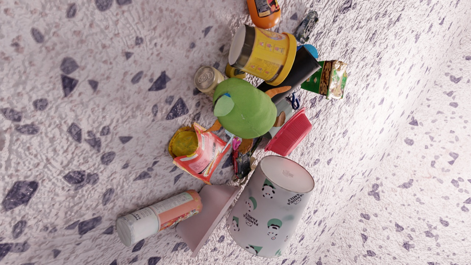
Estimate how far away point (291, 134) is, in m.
1.041
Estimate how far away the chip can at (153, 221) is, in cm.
84.8
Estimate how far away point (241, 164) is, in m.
0.992
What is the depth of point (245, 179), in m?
1.067
